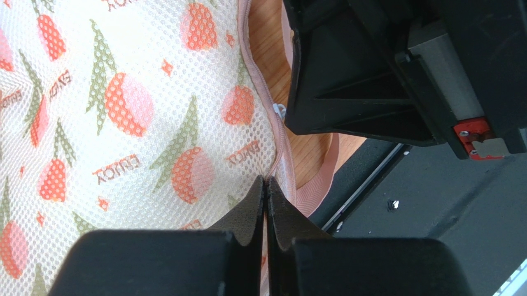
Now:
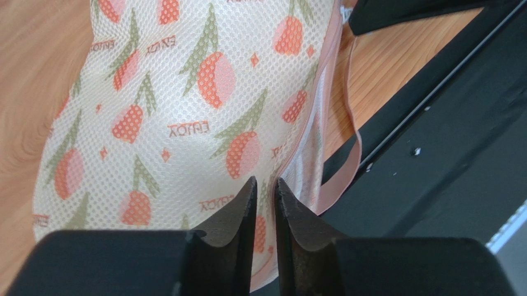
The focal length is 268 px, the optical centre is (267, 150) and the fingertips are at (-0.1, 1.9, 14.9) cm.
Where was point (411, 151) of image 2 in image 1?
[389, 203]
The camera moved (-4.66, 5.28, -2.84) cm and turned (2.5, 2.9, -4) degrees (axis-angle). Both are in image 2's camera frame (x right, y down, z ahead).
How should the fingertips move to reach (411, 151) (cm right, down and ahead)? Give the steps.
In image 1: (389, 203)
Lens distortion: small
Corrected for the turn = (389, 203) rotated by (-2.5, -2.9, 4) degrees = (370, 222)
Parallax in y = 222 − 151 = 71 px
Pixels from centre = 222 − 150 = 72 px
Depth = (focal length × move down − pixels from centre × move ahead) / parallax = (268 × 5.28 − 72 × (-2.84)) / 71 = (1415.04 − (-204.48)) / 71 = 1619.52 / 71 = 22.8 cm
Right of the camera ≈ 12.4 cm
Down from the camera ≈ 0.0 cm
From the fingertips = (right, down, depth) − fingertips = (12.4, 0.0, 22.8) − (-0.1, 1.9, 14.9) = (12.5, -1.9, 7.9) cm
Is that point where the fingertips would close? no
